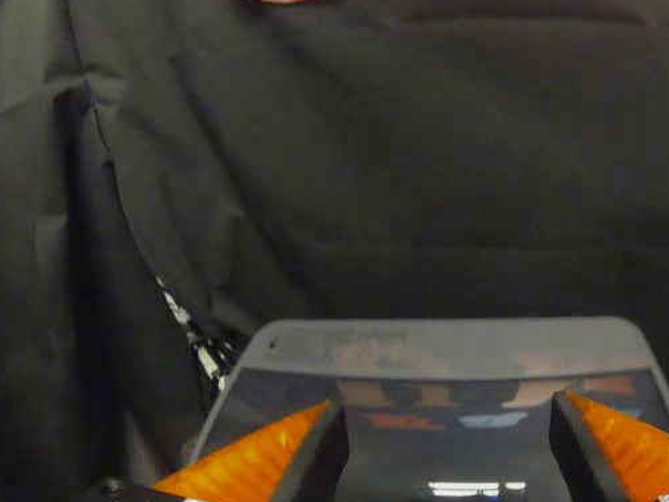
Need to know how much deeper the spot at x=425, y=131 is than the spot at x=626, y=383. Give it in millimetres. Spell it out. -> three hundred thirty millimetres
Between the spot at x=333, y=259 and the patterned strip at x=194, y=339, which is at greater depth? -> the patterned strip at x=194, y=339
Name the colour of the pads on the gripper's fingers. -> Orange
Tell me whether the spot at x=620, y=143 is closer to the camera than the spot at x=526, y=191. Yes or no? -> yes
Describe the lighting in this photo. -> The lighting is dim, with a few bright reflections on the glossy surface near the bottom.
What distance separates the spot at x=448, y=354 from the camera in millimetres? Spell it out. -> three hundred forty millimetres
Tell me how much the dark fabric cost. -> Can't tell from the photo
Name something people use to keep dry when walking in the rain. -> An umbrella
